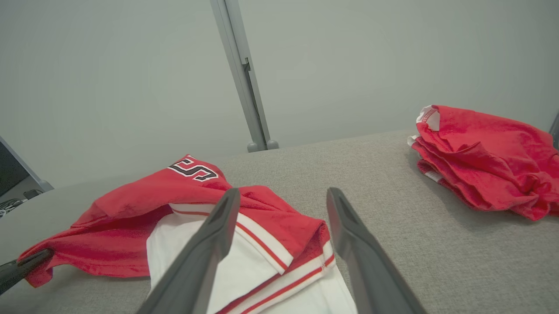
Q: Find the depth of point <55, 274>. Answer in inches. Tell me briefly.
A: Estimated at 9.9 in.
Q: Which lies at the greater depth: point <142, 188> or point <236, 286>? Tell me briefly.
A: Farther: point <142, 188>
Q: Let me know the depth of point <251, 47>. Answer in inches. Tell me briefly.
A: About 23.5 in.
